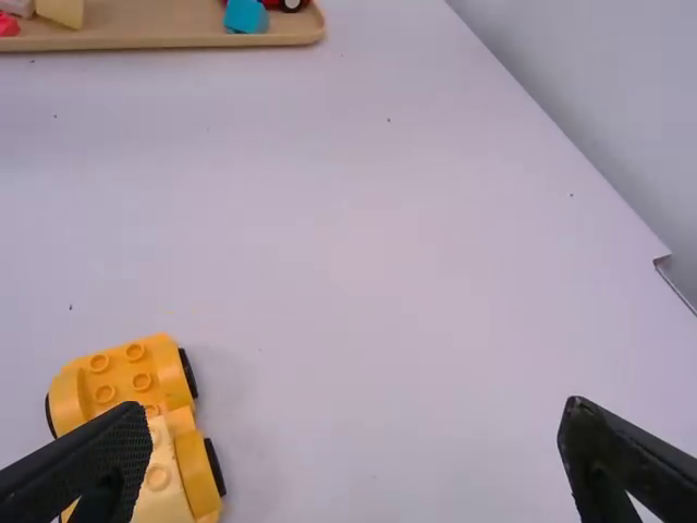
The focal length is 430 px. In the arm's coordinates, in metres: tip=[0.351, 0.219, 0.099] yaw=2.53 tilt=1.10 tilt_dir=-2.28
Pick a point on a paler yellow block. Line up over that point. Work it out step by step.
Paler yellow block: pixel (160, 479)
Going straight down, the gripper lands at: (301, 506)
Gap right in the picture ≈ -0.060 m
Gap up in the picture ≈ 0.003 m
Picture right, in the arm's axes = (cos(yaw), sin(yaw)) = (cos(2.53), sin(2.53)) = (-0.819, 0.574)
Picture up, in the arm's axes = (-sin(yaw), cos(yaw)) = (-0.574, -0.819)
Move = gap right × picture right + gap up × picture up = -0.060 × (-0.819, 0.574) + 0.003 × (-0.574, -0.819) = (0.047, -0.037) m
New position = tip + move = (0.351, 0.219) + (0.047, -0.037) = (0.398, 0.182) m
Distance to move = √(0.047² + (-0.037)²) = 0.060 m
Lined up before the move (within 0.02 m)? 0.060 ≥ 0.02, so no
